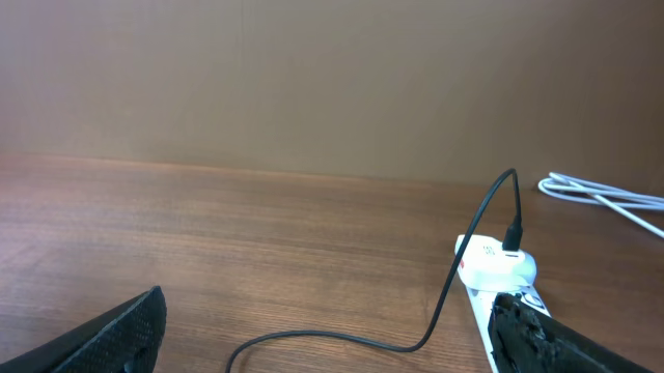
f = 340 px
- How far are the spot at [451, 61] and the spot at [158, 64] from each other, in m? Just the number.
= 0.506
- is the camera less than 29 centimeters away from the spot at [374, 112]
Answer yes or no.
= No.
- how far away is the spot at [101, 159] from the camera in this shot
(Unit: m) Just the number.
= 0.687
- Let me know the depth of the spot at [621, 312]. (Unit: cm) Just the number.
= 34.9
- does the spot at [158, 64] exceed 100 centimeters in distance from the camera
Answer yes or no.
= No.
